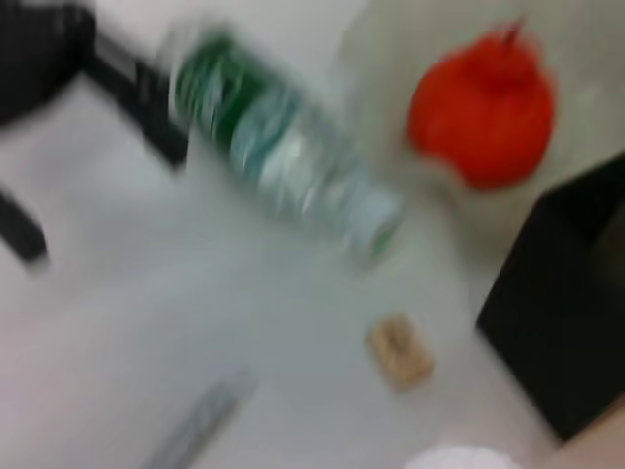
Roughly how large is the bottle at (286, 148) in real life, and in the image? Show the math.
True size ~ 16.4 cm
Endpoints: (184, 53), (388, 243)
Size in pixels = sqrt((388 - 184)**2 + (243 - 53)**2) = 279 px
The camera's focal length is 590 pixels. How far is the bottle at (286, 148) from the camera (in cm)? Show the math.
Distance = focal length * true size / size in pixels = 590 * 16.4 / 279 = 34.7 cm
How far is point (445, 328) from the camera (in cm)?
32.1
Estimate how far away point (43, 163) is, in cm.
37.9
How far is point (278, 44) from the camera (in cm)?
44.0
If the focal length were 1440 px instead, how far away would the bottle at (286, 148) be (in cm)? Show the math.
Distance = focal length * true size / size in pixels = 1440 * 16.4 / 279 = 84.6 cm
